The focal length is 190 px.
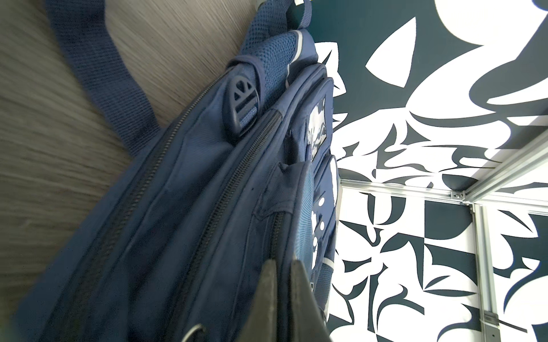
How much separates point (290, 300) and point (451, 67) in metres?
0.381

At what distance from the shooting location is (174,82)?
140 mm

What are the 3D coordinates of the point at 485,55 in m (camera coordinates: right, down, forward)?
(0.281, -0.140, 0.262)

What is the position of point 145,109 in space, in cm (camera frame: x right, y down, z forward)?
(-8.7, -3.3, 12.3)

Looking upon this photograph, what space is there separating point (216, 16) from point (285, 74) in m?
0.079

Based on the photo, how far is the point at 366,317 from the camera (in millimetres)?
679

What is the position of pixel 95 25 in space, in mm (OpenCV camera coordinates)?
(-97, -68, 100)

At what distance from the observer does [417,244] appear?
69.3 cm

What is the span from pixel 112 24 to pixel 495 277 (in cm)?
97.5

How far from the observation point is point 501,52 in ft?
0.837

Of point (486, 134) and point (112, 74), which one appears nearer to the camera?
point (112, 74)

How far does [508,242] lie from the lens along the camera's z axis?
601 millimetres

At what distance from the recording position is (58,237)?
3.68 inches

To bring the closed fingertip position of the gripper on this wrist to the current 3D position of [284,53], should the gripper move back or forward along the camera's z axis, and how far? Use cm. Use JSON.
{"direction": "forward", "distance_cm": 6.7}

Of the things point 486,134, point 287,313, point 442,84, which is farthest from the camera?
point 486,134

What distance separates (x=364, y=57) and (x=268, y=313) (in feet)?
1.135

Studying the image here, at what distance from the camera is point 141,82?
0.122 m

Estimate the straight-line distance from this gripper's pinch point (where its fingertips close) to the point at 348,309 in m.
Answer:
0.801

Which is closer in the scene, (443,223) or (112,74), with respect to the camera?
(112,74)

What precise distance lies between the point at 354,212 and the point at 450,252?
0.321 metres

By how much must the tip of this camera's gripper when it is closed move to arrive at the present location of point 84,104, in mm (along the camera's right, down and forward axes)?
(-101, -80, 5)

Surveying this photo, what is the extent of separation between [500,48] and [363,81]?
0.556 ft

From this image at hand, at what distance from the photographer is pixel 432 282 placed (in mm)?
642

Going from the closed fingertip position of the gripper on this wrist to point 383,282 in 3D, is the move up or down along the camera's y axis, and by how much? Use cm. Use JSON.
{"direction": "down", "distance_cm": 35.1}

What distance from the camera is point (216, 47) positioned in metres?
0.173

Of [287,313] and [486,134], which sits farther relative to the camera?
[486,134]

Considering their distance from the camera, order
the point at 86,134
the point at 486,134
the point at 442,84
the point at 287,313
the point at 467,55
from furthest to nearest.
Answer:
the point at 486,134
the point at 442,84
the point at 467,55
the point at 86,134
the point at 287,313
